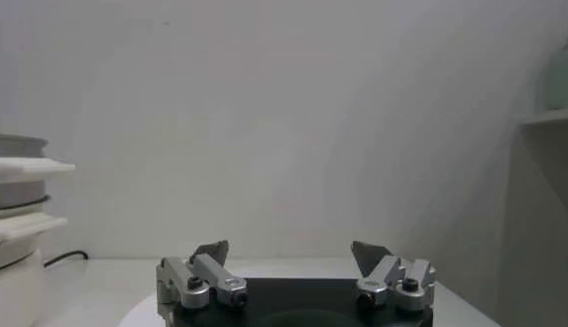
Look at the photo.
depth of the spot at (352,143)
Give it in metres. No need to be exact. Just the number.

0.65

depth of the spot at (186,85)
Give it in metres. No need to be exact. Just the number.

0.62

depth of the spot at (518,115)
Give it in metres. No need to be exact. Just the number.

0.68

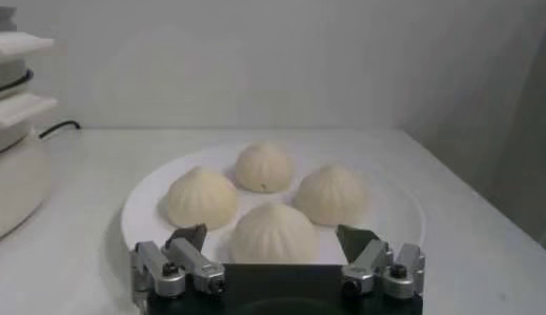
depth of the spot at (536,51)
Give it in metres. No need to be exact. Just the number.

0.64

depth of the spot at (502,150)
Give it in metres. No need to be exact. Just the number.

0.73

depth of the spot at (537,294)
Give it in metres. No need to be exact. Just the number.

0.32

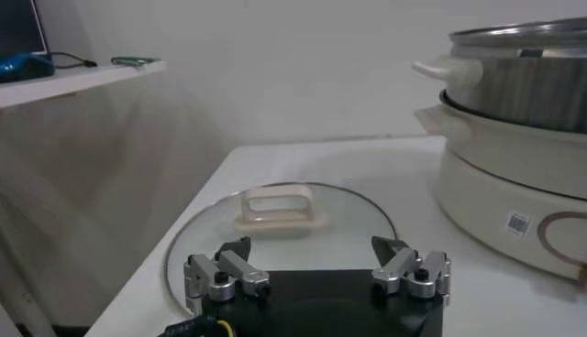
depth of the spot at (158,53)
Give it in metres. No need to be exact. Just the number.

0.66

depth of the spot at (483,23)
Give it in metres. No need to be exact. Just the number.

0.56

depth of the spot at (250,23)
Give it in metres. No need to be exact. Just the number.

0.61

